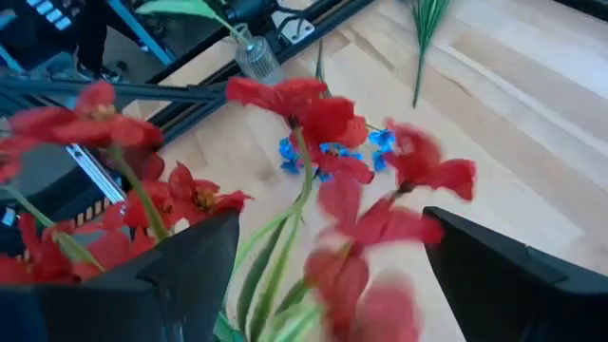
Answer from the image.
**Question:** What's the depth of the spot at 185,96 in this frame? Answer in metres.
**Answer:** 0.555

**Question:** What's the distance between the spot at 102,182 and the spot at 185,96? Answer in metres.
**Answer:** 0.204

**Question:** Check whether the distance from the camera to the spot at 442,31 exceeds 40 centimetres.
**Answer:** Yes

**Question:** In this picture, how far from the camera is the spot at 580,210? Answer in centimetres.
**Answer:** 31.8

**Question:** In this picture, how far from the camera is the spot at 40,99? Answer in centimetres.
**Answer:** 44.6

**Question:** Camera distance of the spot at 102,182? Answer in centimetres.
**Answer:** 52.1

